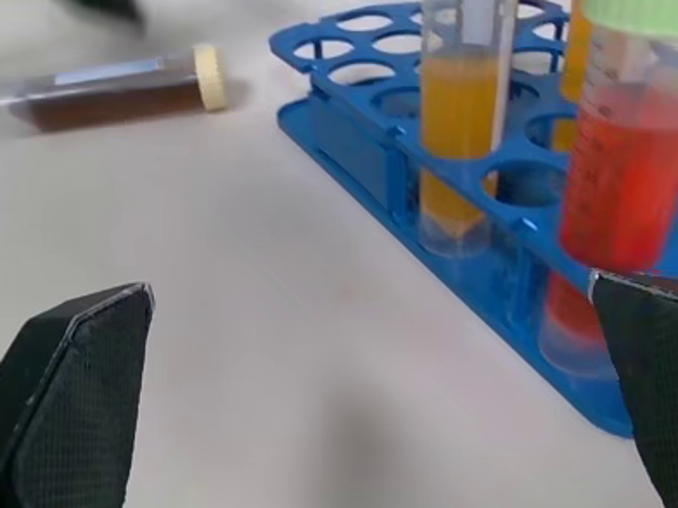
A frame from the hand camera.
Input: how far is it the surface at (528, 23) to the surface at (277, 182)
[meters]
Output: About 0.131 m, straight-line.
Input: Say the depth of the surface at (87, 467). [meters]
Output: Depth: 0.073 m.
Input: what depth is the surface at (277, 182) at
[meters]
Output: 0.307 m, roughly.
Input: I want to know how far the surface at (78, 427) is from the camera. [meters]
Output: The depth is 0.072 m.
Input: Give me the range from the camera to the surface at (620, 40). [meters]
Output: Around 0.153 m.
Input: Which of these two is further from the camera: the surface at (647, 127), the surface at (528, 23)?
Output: I'd go with the surface at (528, 23).
